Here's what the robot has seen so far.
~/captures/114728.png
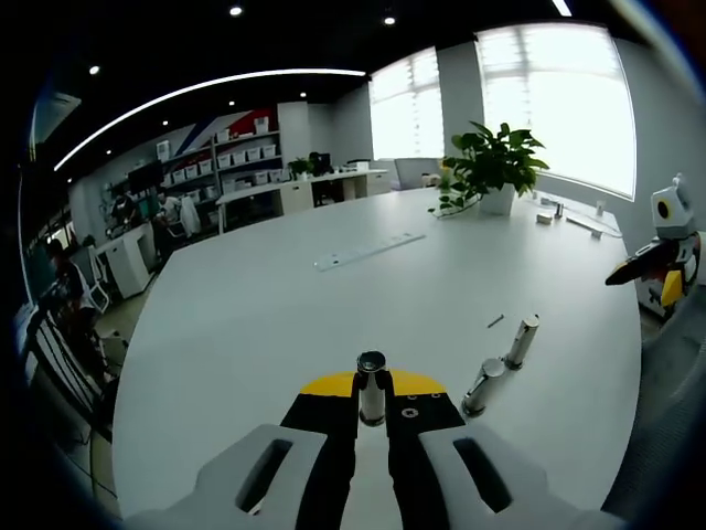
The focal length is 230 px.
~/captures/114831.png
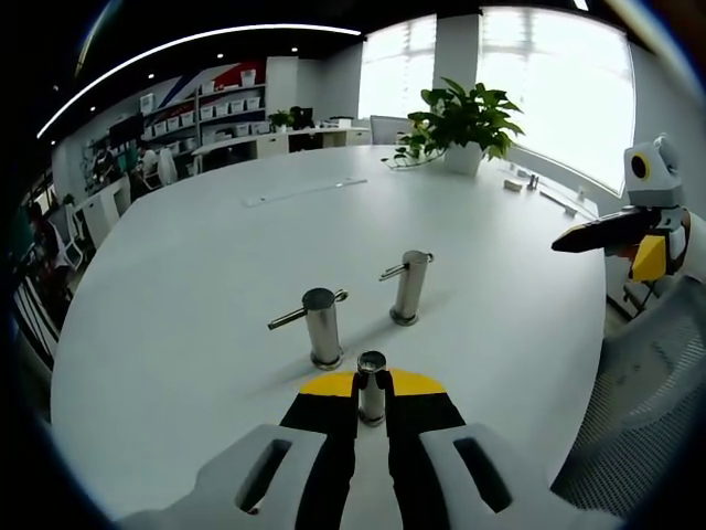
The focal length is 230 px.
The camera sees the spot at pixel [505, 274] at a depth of 0.272 metres.
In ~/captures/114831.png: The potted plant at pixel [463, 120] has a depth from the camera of 0.618 metres.
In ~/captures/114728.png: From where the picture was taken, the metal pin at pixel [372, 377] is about 0.104 metres away.
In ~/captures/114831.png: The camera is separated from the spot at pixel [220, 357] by 0.158 metres.
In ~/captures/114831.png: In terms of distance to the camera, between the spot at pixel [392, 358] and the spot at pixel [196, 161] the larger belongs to the spot at pixel [196, 161].
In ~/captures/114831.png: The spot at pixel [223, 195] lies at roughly 0.468 metres from the camera.
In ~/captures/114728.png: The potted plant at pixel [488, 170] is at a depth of 0.707 metres.
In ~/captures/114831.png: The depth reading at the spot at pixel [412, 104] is 2.689 metres.
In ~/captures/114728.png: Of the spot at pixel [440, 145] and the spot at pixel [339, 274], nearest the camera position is the spot at pixel [339, 274].
